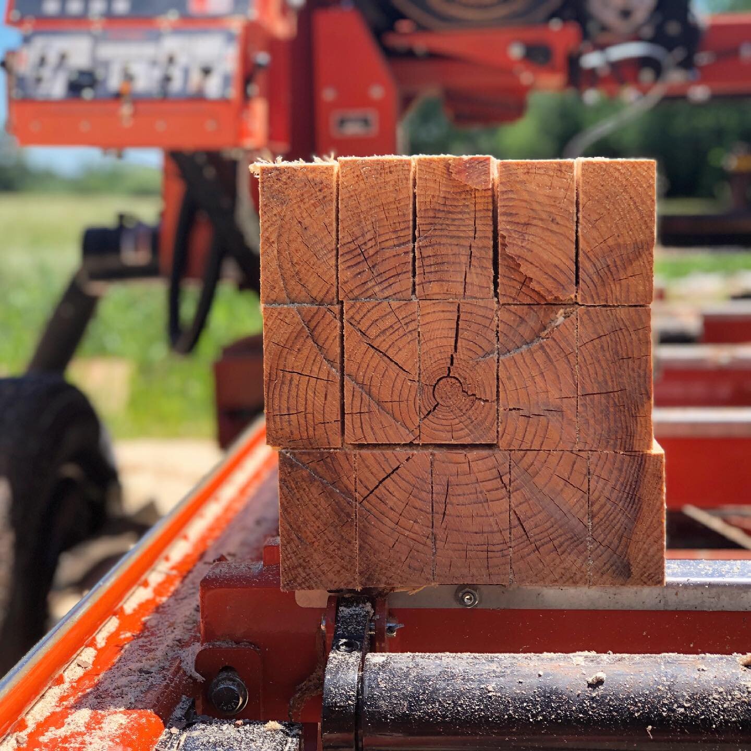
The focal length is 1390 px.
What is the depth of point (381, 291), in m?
1.260
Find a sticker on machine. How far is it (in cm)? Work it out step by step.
Position in the image: (354, 123)
Opposite edges: (331, 124), (377, 122)
Apparent span = sqrt((377 - 331)**2 + (124 - 122)**2) = 46 px
True span ~ 7.2 cm
Distance = focal length * true span / apparent span = 1390 * 7.2 / 46 = 217.6 cm
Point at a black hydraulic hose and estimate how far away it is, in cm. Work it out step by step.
Position in the image: (178, 274)
Opposite edges: (187, 353), (189, 190)
Apparent span = sqrt((189 - 187)**2 + (353 - 190)**2) = 163 px
True span ~ 28.1 cm
Distance = focal length * true span / apparent span = 1390 * 28.1 / 163 = 239.6 cm
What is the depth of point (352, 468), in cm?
128.1
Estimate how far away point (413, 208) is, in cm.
125.5
